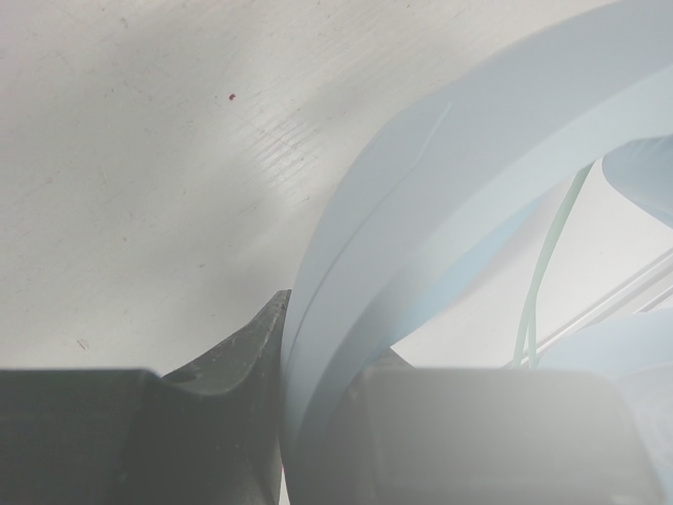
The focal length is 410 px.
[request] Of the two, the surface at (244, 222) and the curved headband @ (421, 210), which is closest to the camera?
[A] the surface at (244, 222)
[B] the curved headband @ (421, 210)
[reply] B
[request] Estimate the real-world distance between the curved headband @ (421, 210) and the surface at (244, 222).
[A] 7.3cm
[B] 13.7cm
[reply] B
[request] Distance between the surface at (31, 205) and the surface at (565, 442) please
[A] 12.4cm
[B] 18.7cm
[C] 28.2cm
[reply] B
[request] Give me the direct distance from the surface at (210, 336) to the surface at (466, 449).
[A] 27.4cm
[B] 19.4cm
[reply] B
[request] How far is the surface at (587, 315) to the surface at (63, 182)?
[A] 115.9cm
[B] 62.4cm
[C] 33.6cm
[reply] C
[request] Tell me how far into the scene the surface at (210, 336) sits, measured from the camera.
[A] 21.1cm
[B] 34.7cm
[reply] A
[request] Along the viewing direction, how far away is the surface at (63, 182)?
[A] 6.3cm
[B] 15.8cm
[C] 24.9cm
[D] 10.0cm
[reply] B
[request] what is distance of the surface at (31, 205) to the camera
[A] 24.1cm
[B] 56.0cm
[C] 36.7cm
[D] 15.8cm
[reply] D
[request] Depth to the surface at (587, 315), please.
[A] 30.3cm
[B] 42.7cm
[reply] A
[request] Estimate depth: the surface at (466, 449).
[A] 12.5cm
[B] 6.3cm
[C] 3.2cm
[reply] C
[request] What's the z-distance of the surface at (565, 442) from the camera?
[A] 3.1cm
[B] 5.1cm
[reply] A
